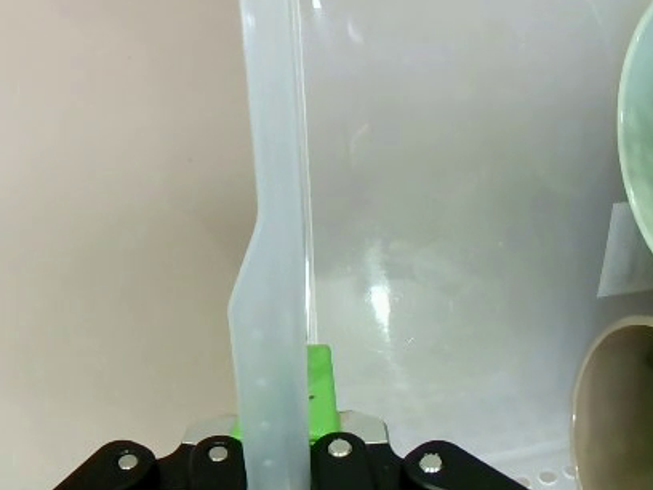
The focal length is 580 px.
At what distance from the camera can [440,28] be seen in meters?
0.206

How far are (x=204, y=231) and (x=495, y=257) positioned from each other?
0.426 feet

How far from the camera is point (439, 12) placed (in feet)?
0.667

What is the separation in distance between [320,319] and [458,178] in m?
0.085

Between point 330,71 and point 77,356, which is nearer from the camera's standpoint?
point 330,71

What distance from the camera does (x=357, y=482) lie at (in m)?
0.101

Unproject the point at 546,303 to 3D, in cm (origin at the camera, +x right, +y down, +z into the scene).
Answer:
(9.8, 2.6, 24.5)

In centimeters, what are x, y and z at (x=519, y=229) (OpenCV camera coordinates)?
(8.1, -0.6, 23.4)

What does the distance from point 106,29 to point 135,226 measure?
0.309 ft

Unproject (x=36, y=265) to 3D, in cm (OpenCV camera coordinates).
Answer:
(-15.6, 1.2, 28.6)

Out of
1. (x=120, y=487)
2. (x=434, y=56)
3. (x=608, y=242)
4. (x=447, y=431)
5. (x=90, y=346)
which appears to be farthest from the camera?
(x=90, y=346)

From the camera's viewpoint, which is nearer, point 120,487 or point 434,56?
point 120,487

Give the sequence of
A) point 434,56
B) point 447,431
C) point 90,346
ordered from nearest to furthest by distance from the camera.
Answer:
point 434,56, point 447,431, point 90,346

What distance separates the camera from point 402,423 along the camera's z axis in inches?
10.55

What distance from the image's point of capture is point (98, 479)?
3.78 inches

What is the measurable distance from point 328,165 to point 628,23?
13.6cm

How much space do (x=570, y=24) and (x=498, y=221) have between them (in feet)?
0.279

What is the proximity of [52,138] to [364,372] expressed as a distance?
187 mm

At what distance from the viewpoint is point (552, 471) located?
263 mm

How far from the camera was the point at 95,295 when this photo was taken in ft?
0.936

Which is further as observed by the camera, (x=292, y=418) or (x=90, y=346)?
(x=90, y=346)

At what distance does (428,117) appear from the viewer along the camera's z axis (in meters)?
0.219

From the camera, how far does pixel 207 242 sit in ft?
0.863
